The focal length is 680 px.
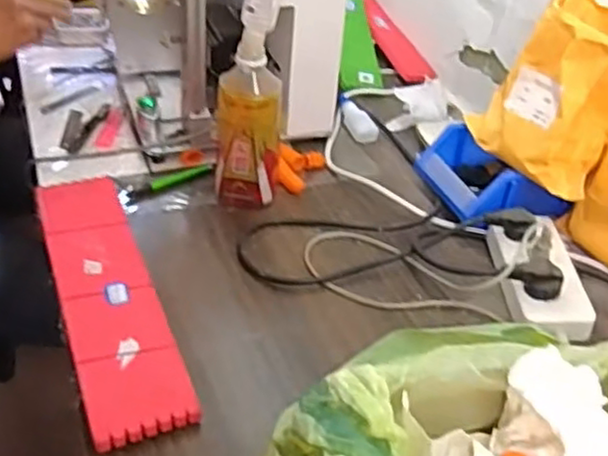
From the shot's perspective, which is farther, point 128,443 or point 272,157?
point 272,157

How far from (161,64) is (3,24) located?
211 millimetres

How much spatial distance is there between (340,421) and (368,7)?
90.9cm

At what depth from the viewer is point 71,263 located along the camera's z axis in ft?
2.166

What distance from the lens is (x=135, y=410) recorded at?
53.7cm

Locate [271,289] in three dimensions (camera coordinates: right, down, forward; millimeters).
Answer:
(-31, 59, 666)

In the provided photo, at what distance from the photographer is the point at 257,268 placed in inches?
27.16

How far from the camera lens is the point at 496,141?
75.6 cm

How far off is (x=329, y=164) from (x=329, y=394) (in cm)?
45.7

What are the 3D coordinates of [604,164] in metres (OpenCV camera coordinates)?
(0.322, -0.067, 0.708)

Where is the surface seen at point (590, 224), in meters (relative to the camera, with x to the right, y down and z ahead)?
(0.316, -0.004, 0.732)

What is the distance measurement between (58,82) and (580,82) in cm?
69.1

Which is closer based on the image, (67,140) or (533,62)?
(533,62)

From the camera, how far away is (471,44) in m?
0.951

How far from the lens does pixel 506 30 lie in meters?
0.876

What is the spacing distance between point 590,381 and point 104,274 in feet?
1.429

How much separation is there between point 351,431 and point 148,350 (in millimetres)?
240

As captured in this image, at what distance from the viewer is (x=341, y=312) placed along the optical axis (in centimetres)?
64.7

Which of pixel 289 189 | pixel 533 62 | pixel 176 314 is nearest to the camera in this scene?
pixel 176 314

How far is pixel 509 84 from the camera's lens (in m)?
0.749

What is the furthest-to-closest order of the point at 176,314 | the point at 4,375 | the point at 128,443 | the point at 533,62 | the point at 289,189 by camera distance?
the point at 4,375, the point at 289,189, the point at 533,62, the point at 176,314, the point at 128,443

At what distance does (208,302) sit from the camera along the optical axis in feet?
2.110
